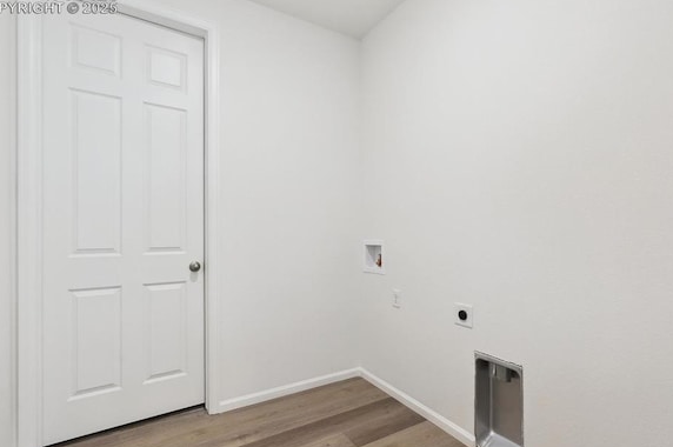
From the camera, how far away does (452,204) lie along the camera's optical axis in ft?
6.26

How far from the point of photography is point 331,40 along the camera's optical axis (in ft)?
8.53

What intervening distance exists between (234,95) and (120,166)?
782mm

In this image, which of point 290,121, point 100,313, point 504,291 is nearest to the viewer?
point 504,291

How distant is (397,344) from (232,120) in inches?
71.0

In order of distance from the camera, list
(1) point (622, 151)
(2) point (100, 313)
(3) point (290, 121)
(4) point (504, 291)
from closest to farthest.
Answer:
1. (1) point (622, 151)
2. (4) point (504, 291)
3. (2) point (100, 313)
4. (3) point (290, 121)

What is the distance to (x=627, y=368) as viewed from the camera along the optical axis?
3.92 feet

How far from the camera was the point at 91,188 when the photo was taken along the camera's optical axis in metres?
1.92

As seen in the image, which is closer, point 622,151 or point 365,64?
point 622,151

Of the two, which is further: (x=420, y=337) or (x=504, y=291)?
(x=420, y=337)

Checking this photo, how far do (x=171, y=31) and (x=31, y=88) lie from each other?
0.80m

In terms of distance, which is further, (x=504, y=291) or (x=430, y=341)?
(x=430, y=341)

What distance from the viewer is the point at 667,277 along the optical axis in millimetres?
1095

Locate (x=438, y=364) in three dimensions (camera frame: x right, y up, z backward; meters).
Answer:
(0.59, -0.81, -1.98)

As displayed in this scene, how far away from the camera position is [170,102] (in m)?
2.12

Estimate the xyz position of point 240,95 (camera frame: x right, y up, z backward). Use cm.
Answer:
(-61, 82, -225)

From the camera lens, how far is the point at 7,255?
1.64m

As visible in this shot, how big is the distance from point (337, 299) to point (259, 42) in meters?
1.86

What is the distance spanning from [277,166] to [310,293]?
36.3 inches

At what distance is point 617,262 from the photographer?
1.22 meters

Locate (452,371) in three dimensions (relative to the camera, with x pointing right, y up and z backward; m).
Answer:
(0.64, -0.81, -1.89)

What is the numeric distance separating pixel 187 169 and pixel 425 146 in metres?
1.46

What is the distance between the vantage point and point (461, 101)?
6.08 ft
